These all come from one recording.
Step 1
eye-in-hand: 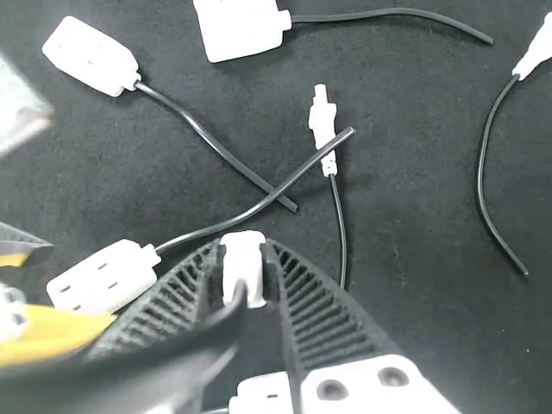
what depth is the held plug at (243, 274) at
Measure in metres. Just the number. 0.121
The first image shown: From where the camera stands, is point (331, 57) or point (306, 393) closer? point (306, 393)
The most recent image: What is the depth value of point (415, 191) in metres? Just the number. 0.224
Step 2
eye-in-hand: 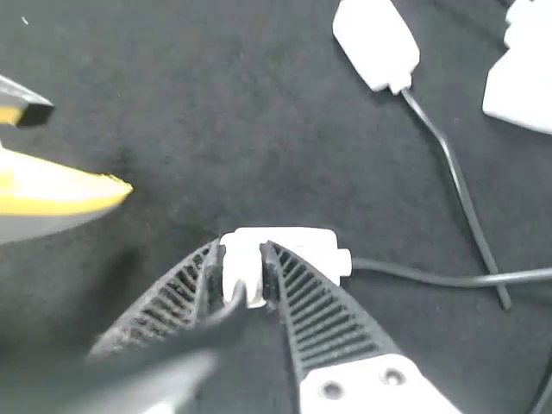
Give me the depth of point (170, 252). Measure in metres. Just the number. 0.197
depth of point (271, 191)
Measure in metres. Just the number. 0.210
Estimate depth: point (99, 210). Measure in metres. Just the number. 0.152
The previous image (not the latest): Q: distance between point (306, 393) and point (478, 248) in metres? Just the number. 0.176
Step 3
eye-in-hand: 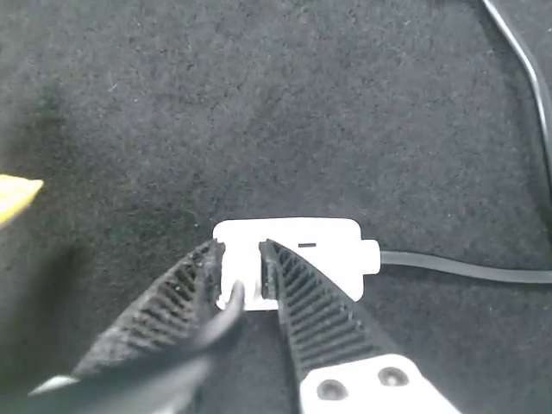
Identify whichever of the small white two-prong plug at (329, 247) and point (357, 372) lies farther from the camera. small white two-prong plug at (329, 247)
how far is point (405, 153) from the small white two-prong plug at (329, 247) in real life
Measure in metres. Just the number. 0.046
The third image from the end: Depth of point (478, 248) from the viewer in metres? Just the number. 0.213
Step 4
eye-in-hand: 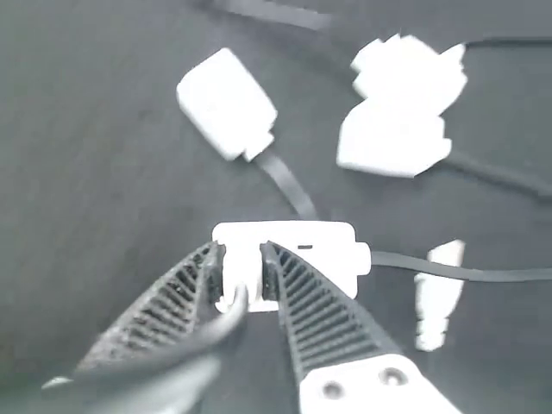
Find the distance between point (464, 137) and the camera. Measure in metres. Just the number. 0.243
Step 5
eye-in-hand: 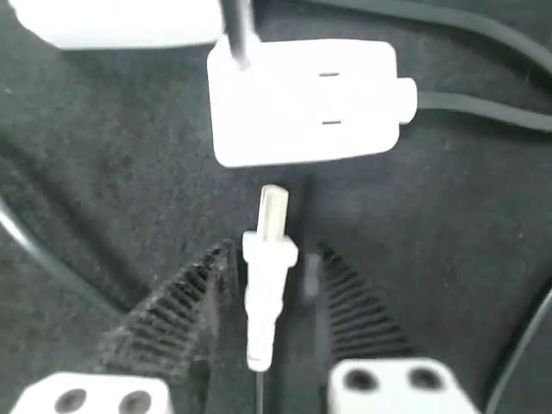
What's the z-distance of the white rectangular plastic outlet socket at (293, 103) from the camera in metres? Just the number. 0.104
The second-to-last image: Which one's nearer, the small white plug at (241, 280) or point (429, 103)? small white plug at (241, 280)
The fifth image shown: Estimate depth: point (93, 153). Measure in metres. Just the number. 0.119
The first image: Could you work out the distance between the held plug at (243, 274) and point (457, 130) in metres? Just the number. 0.174
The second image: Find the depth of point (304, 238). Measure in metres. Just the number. 0.185
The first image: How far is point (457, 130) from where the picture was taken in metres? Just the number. 0.231
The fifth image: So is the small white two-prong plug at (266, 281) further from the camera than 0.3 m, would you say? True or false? false
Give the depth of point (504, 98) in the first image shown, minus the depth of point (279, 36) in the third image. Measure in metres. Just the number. 0.089
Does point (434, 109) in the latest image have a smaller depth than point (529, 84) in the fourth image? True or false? true
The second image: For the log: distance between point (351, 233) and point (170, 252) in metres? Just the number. 0.093
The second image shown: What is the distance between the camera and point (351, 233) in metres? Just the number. 0.204
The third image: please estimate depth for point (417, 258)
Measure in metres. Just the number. 0.145
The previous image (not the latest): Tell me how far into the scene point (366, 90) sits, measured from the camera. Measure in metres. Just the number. 0.242
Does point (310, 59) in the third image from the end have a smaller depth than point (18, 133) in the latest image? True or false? false
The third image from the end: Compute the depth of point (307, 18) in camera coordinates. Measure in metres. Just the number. 0.146
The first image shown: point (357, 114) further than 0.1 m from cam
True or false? true
